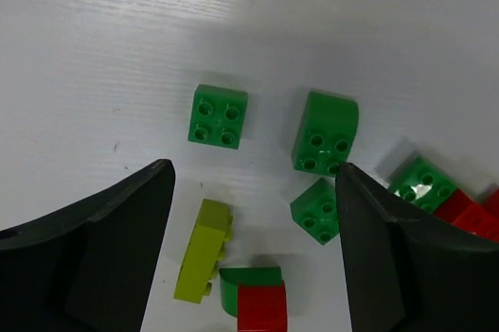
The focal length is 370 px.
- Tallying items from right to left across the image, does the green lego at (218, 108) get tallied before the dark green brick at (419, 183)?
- No.
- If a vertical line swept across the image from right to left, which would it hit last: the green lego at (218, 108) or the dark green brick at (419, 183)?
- The green lego.
